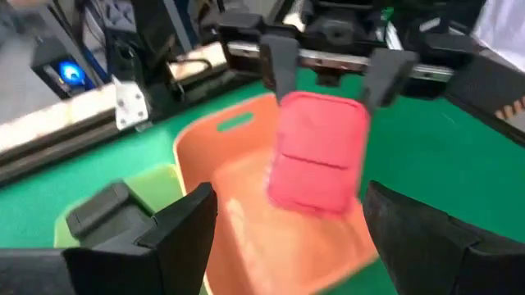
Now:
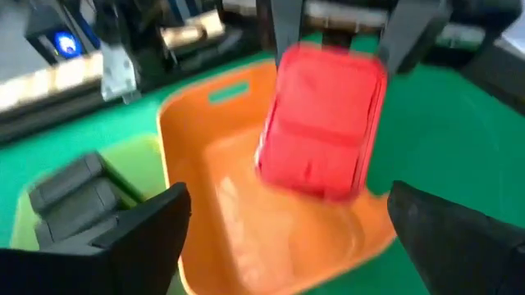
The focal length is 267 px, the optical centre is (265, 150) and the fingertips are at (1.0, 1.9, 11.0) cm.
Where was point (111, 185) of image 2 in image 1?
[139, 211]
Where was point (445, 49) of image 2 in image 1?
[421, 80]
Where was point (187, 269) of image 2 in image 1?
[210, 280]
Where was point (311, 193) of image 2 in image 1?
[312, 211]
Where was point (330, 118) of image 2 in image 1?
[325, 149]
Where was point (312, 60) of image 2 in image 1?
[308, 100]
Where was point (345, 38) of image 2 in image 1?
[335, 78]
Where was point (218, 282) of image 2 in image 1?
[235, 292]
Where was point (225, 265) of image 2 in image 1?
[239, 277]
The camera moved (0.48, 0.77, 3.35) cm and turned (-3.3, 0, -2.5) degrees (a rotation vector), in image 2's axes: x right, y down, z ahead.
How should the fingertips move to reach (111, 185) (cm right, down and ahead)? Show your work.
Same point in image 1: (139, 211)
Lens distortion: small
Corrected for the turn = (139, 211) rotated by (3.3, 0, 2.5) degrees = (138, 190)
Parallax in x = 138 - 111 = 27 px
Pixels from centre = 138 - 265 = -127 px
Depth = (focal length × move right - pixels from centre × move ahead) / parallax = (267 × 0.48 - (-127) × 3.35) / 27 = (128.16 - (-425.45)) / 27 = 553.61 / 27 = 20.5 cm
Right of the camera = (x - centre x) × depth / focal length = (111 - 265) × 20.5 / 267 = -11.8 cm
Down from the camera = (y - centre y) × depth / focal length = (185 - 150) × 20.5 / 267 = 2.7 cm
Offset = (right, down, depth) - fingertips = (-11.8, 2.7, 20.5) - (1.0, 1.9, 11.0) = (-12.8, 0.8, 9.5) cm
Between the fingers? no
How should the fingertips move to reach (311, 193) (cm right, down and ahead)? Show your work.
Same point in image 1: (312, 211)
Lens distortion: small
Corrected for the turn = (312, 211) rotated by (3.3, 0, 2.5) degrees = (309, 197)
Parallax in y = 197 - 193 = 4 px, too small to triangulate
Depth ≈ 11.0 cm
Right of the camera = (x - centre x) × depth / focal length = (311 - 265) × 11.0 / 267 = 1.9 cm
Down from the camera = (y - centre y) × depth / focal length = (193 - 150) × 11.0 / 267 = 1.8 cm
Offset = (right, down, depth) - fingertips = (1.9, 1.8, 11.0) - (1.0, 1.9, 11.0) = (0.9, -0.1, 0.0) cm
Between the fingers? yes
